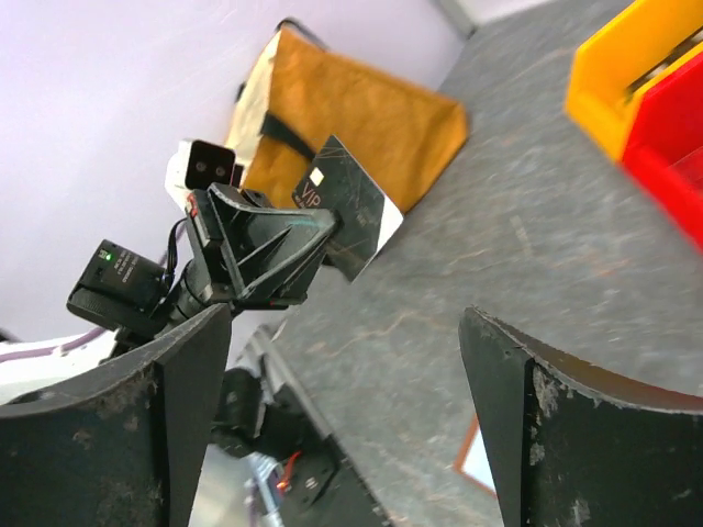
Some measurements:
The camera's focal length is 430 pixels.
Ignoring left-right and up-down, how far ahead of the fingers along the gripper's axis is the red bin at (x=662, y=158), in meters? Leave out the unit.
0.217
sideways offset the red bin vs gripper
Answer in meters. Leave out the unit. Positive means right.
0.273
